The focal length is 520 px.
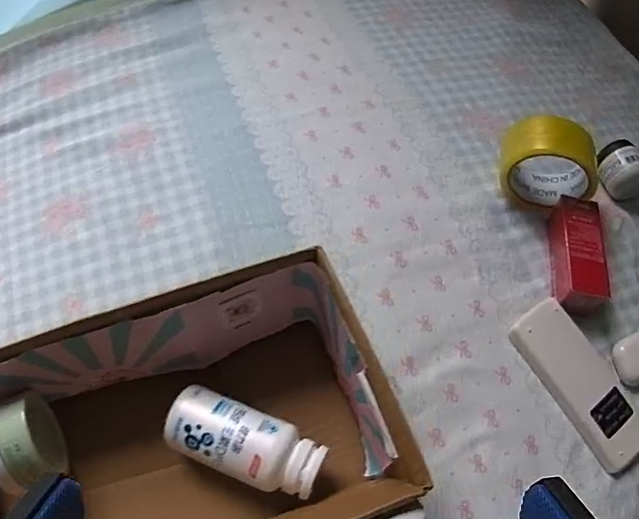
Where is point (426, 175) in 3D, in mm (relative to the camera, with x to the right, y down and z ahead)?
(108, -86, 513)

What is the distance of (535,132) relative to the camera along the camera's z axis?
0.45 meters

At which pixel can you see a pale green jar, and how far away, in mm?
(20, 441), 302 mm

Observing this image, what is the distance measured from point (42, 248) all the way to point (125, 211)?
8.9 cm

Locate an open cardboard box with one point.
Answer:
(394, 414)

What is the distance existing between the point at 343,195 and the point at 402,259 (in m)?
0.09

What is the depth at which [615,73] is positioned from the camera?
2.102 feet

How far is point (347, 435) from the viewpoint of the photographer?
0.38m

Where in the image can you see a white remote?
(579, 385)

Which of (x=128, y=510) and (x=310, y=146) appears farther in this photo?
(x=310, y=146)

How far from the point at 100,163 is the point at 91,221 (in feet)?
0.24

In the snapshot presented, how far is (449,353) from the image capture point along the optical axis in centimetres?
42.3

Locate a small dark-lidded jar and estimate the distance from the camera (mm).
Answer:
(625, 168), 481 mm

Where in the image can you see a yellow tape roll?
(545, 159)

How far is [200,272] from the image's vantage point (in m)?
0.44

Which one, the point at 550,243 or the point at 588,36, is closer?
the point at 550,243

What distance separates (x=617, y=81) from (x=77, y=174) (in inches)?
28.01

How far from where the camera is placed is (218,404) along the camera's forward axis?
347 mm

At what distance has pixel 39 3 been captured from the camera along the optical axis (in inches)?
32.38

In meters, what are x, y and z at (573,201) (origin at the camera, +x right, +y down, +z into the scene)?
(0.246, -0.063, 0.461)

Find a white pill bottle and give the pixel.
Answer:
(242, 437)

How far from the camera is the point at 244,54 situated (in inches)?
23.37

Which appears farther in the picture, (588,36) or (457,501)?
(588,36)
